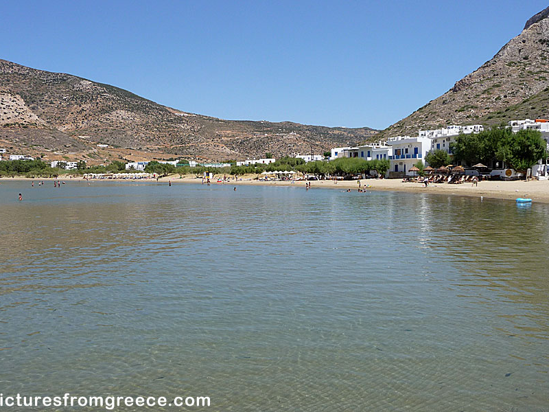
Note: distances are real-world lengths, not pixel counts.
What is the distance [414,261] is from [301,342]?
25.3ft

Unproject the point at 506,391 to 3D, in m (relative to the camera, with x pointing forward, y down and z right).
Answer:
(6.28, 2.35, 2.94)

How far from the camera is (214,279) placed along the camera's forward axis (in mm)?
12506

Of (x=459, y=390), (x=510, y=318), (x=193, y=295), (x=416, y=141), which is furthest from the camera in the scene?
(x=416, y=141)

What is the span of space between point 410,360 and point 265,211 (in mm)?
27651

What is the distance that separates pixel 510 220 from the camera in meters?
25.3

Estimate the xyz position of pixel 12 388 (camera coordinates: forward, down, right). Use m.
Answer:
(6.49, 2.39, -3.43)

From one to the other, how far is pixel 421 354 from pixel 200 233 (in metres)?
15.5

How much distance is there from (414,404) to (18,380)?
520 centimetres

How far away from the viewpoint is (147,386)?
21.5ft

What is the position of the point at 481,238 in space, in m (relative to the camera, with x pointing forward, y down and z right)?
(19.09, 1.25, 7.95)

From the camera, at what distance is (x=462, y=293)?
431 inches

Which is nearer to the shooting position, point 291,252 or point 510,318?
point 510,318

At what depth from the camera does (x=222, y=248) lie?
1748 cm

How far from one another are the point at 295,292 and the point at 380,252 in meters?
6.00

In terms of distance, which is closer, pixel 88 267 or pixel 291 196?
pixel 88 267

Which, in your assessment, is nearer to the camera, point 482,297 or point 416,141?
point 482,297

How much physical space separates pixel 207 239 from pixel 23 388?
13.4 metres

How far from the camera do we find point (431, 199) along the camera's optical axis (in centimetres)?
4321

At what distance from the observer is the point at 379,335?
8.24 m

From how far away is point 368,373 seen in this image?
6849 millimetres

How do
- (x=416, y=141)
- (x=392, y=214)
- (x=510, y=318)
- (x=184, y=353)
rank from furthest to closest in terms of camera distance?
1. (x=416, y=141)
2. (x=392, y=214)
3. (x=510, y=318)
4. (x=184, y=353)

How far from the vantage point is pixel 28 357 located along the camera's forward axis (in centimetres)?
744
